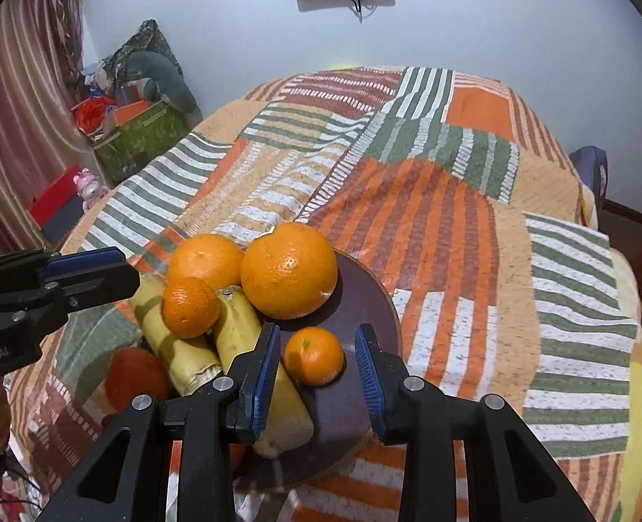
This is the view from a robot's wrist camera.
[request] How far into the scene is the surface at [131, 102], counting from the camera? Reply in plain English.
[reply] From the lens, the surface at [131, 102] is about 100.9 cm away.
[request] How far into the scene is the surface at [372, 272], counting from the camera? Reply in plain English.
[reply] From the lens, the surface at [372, 272] is about 20.3 cm away.
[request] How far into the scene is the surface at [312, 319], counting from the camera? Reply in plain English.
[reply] From the lens, the surface at [312, 319] is about 18.9 cm away.
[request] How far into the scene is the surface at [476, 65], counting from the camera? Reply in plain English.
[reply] From the lens, the surface at [476, 65] is about 80.2 cm away.
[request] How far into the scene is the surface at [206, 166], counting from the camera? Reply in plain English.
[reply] From the lens, the surface at [206, 166] is about 36.5 cm away.
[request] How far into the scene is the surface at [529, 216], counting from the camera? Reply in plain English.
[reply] From the lens, the surface at [529, 216] is about 21.3 cm away.
